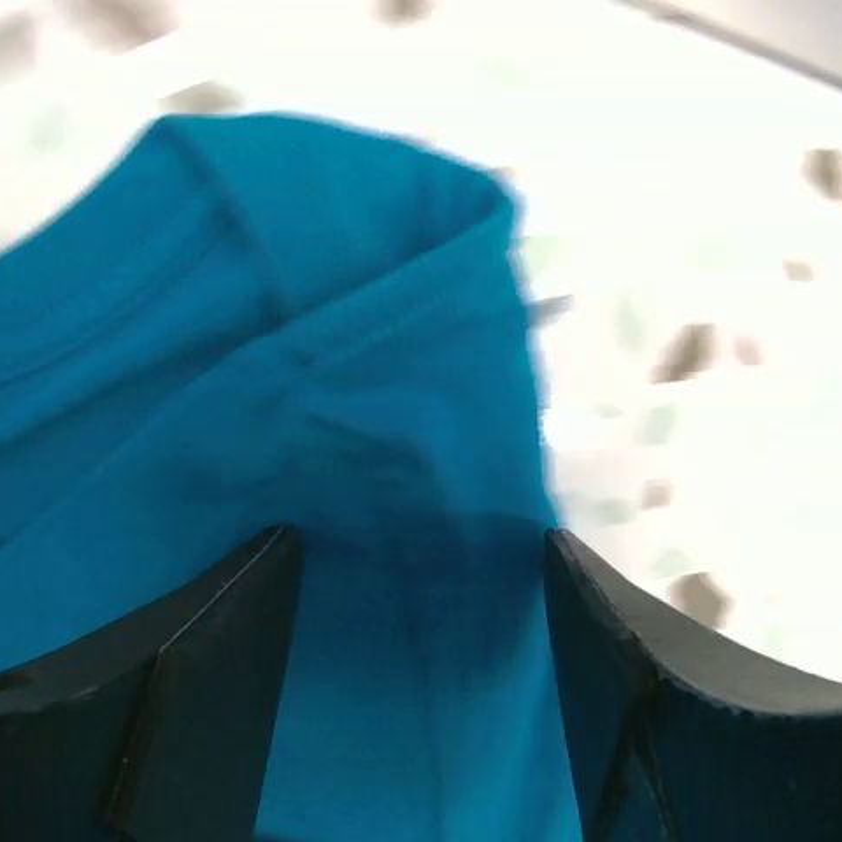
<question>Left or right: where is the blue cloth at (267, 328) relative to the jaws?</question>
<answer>left</answer>
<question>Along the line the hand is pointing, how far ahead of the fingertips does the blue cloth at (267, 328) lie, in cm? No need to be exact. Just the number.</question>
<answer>3</answer>
